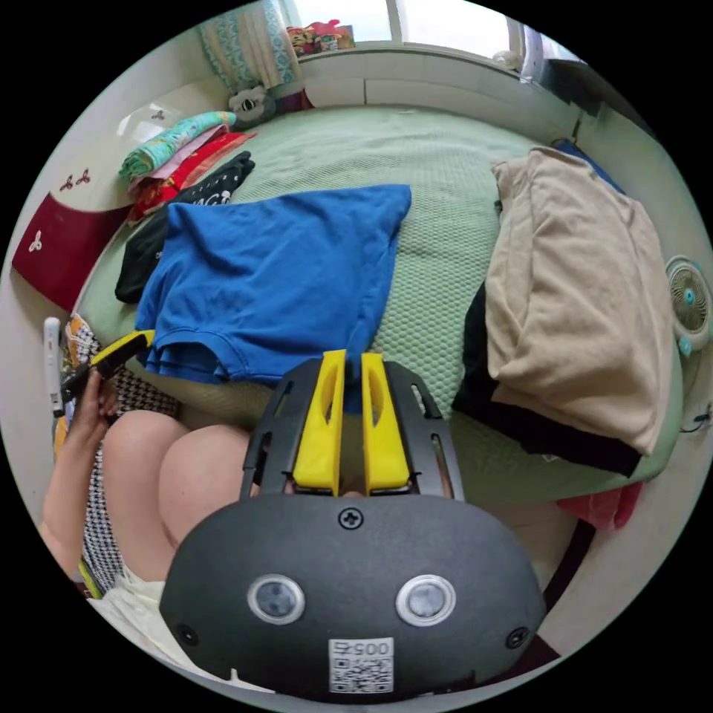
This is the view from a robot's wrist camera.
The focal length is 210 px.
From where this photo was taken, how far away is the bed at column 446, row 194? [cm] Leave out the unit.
26.4
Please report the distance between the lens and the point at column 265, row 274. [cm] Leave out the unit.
23.7
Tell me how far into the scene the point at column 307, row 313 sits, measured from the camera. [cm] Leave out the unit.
21.4
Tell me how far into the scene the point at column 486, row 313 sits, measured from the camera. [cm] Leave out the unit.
14.1
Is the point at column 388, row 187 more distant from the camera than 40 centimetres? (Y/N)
N
